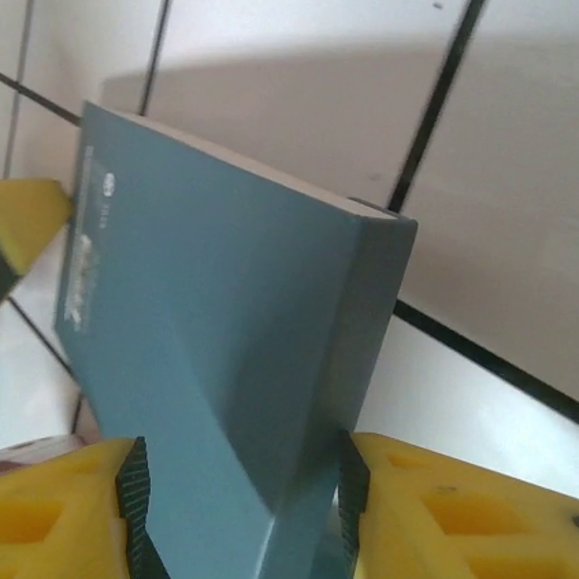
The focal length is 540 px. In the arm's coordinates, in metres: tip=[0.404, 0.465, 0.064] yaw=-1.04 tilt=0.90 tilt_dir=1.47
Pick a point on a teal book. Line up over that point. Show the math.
Teal book: pixel (229, 342)
Going straight down, the gripper lands at: (256, 458)
Offset right in the picture: about -0.009 m
Offset up in the picture: about 0.019 m
Picture right, in the arm's axes = (cos(yaw), sin(yaw)) = (cos(-1.04), sin(-1.04)) = (0.506, -0.862)
Picture up, in the arm's axes = (-sin(yaw), cos(yaw)) = (0.862, 0.506)
Move = offset right * picture right + offset up * picture up = -0.009 * (0.506, -0.862) + 0.019 * (0.862, 0.506) = (0.012, 0.017) m
Goal = tip + move = (0.404, 0.465) + (0.012, 0.017) = (0.416, 0.482) m
Length of the move = sqrt(0.012^2 + 0.017^2) = 0.021 m
Already lined up (within 0.02 m)? 0.021 >= 0.02, so no
